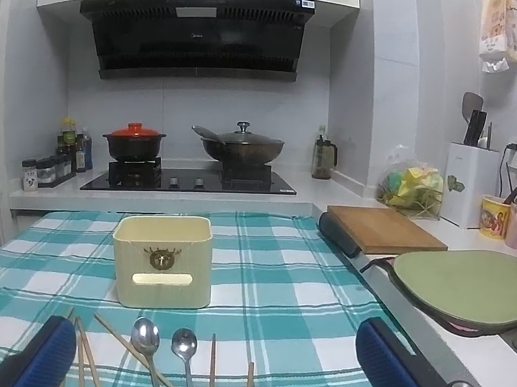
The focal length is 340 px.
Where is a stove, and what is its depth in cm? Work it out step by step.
Position in the image: (126, 175)
Edge pixels: (103, 174), (281, 177)
Span in the image = sqrt((281 - 103)**2 + (177 - 174)**2) = 178 px
True span ~ 70.7 cm
Distance from the camera = focal length * true span / span in the image = 340 * 70.7 / 178 = 135.0 cm
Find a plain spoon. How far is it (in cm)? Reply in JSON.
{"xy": [144, 335], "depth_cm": 44.9}
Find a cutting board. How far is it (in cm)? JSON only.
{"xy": [381, 230], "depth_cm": 71.8}
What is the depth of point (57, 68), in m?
1.29
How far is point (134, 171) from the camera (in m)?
1.26
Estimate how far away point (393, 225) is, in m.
0.75
